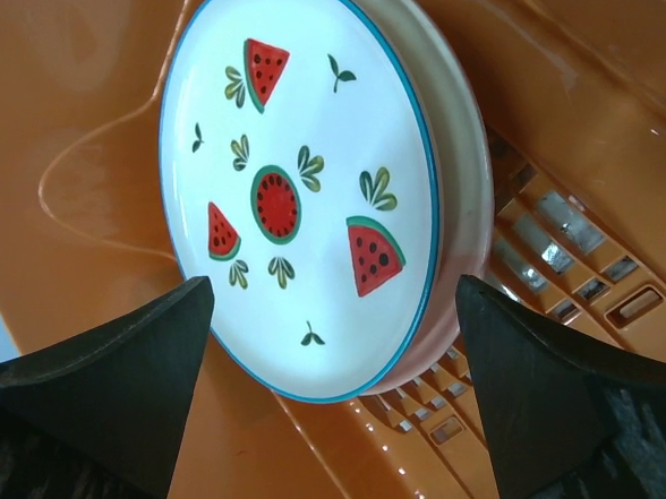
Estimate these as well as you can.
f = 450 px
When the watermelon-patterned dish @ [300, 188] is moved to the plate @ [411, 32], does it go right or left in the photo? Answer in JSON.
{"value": "right"}
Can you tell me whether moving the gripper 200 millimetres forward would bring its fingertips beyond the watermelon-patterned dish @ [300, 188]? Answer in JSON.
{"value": true}
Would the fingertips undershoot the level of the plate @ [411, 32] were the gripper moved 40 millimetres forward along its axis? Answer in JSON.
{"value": true}
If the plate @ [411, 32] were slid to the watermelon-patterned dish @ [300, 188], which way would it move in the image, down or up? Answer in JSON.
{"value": "down"}
